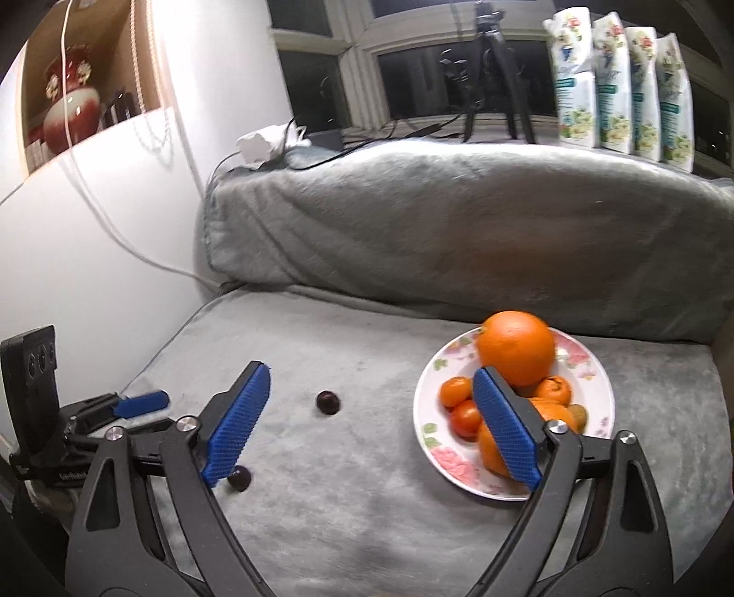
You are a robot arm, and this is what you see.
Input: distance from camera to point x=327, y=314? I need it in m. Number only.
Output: 0.392
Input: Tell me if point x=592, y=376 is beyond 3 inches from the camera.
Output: Yes.
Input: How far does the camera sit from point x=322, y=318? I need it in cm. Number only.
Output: 38.8
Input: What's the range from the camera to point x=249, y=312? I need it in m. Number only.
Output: 0.434
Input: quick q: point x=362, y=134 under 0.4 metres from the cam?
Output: No.
